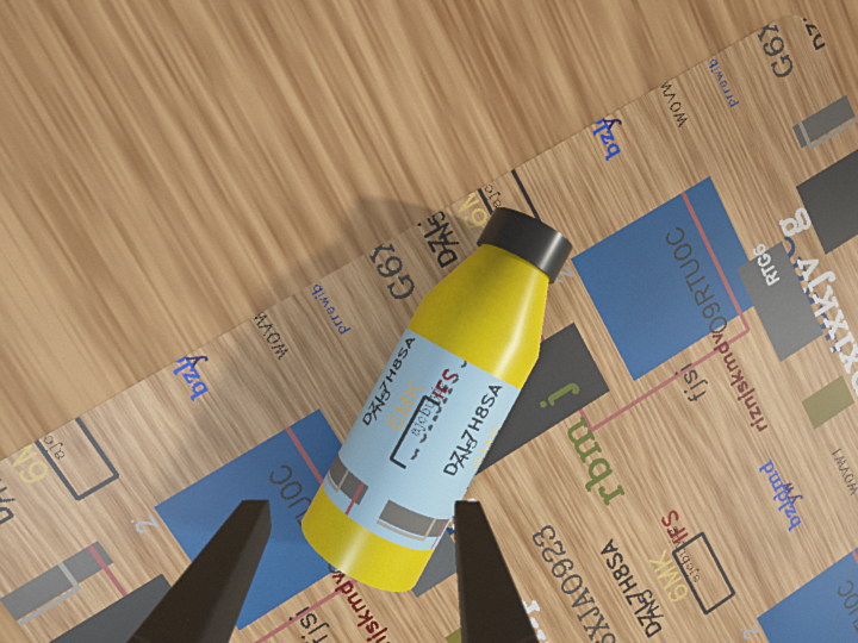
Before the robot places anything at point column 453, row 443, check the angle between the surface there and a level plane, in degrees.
11 deg.
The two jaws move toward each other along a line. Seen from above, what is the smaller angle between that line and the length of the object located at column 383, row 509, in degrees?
61 deg.
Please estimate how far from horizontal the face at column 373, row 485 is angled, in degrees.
30 deg.
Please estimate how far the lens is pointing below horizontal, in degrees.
80 deg.
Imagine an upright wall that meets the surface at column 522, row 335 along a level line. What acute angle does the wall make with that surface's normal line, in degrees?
31 deg.
